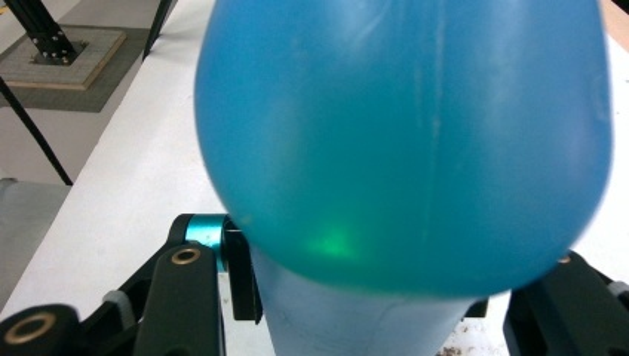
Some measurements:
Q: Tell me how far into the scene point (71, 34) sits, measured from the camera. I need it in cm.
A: About 152.9 centimetres.
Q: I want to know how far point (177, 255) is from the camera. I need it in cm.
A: Point (177, 255) sits about 7.4 centimetres away.
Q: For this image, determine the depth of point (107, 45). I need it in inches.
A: 58.3 inches.
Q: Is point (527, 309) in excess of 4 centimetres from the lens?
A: Yep.
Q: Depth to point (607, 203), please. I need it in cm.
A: Around 22.2 centimetres.
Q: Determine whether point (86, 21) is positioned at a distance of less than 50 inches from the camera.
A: Nope.
